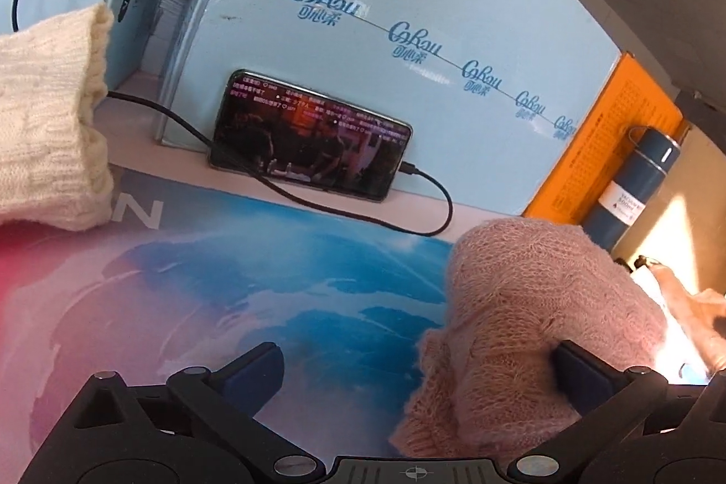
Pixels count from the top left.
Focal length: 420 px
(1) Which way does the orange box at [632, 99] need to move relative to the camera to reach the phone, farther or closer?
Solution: Closer.
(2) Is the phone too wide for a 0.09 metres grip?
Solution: No.
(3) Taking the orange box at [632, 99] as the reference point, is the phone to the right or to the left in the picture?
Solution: Left.
